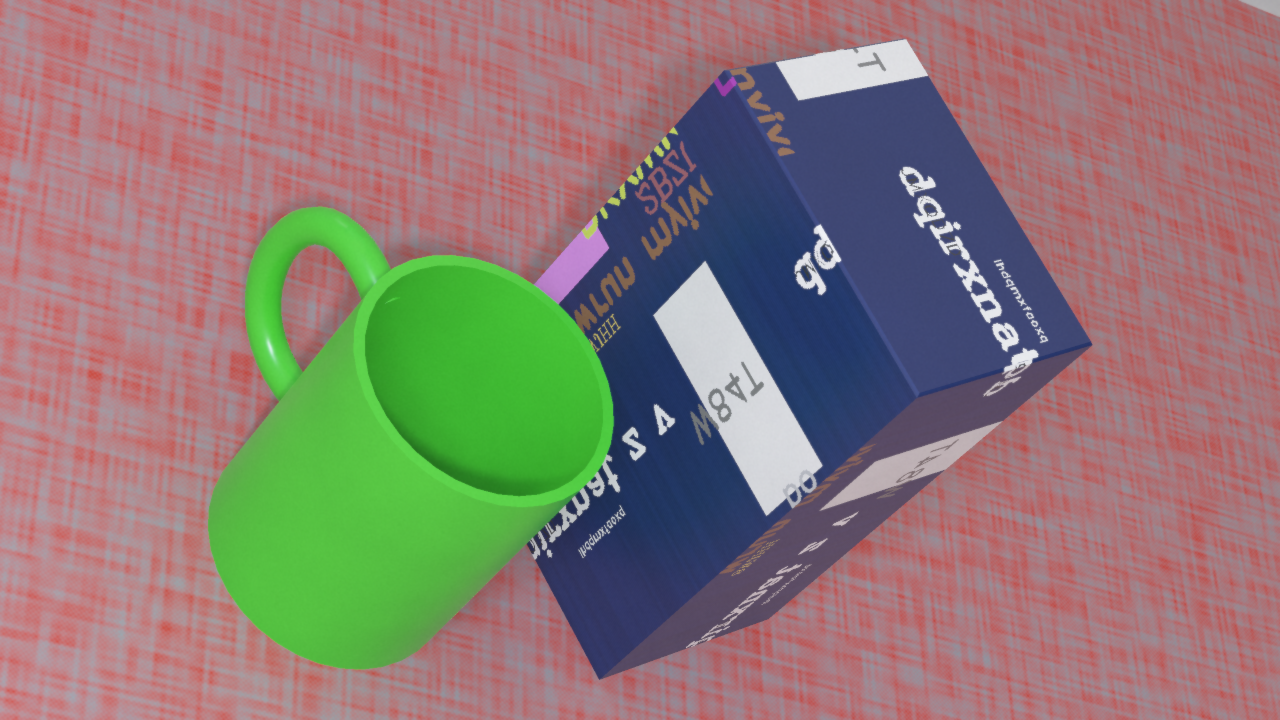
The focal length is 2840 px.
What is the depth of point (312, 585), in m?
0.720
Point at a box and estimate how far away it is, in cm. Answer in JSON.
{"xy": [786, 344], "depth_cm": 70.7}
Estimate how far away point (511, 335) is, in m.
0.737
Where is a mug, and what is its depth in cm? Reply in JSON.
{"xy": [350, 487], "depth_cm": 69.3}
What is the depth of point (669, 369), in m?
0.741
